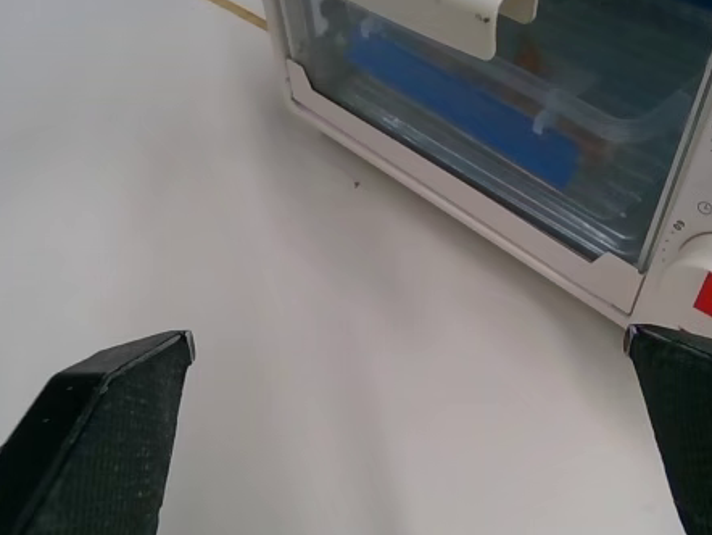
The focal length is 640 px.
Question: Check which of the food container at (x=482, y=94) and the surface at (x=324, y=311) is farther from the camera.
Answer: The surface at (x=324, y=311), by depth.

Question: Check which of the surface at (x=701, y=33) and the surface at (x=226, y=210) is farther from the camera.
Answer: The surface at (x=226, y=210), by depth.

Question: Check which of the surface at (x=521, y=335) and the surface at (x=695, y=439) is farther from the camera.
Answer: The surface at (x=521, y=335), by depth.

Question: How far from the camera would you say the surface at (x=258, y=228) is?
Answer: The camera is 392 millimetres from the surface at (x=258, y=228).

